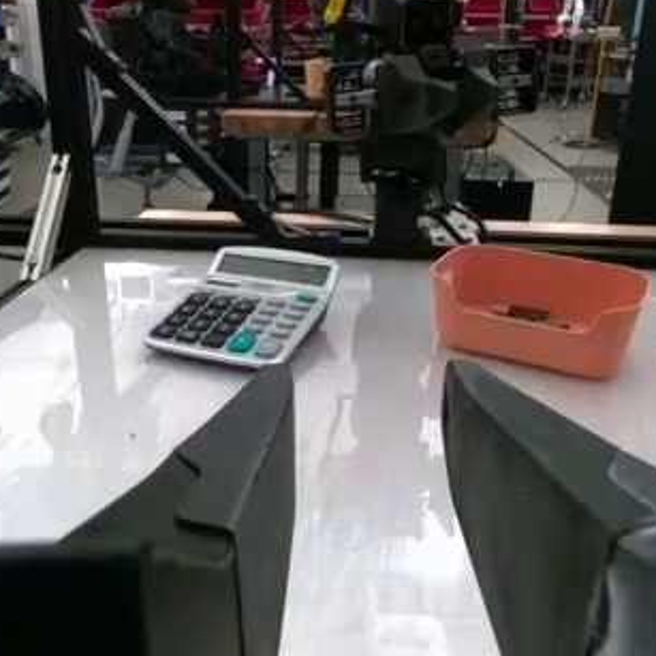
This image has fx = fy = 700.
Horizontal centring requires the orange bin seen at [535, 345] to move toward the left.
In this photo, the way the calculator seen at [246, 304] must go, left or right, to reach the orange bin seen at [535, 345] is right.
